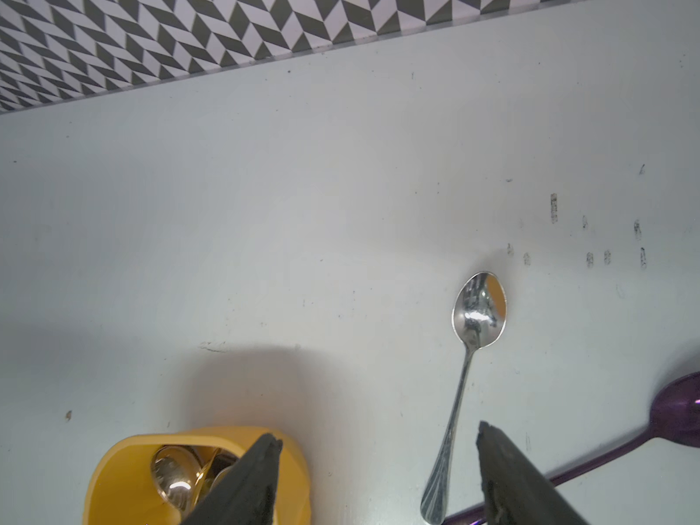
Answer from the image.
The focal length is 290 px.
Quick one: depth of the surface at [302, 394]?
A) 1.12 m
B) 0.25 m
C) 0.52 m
B

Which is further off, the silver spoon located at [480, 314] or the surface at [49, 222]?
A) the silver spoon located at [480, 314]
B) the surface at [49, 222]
B

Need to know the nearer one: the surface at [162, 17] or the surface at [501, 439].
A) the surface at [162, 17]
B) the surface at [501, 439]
B

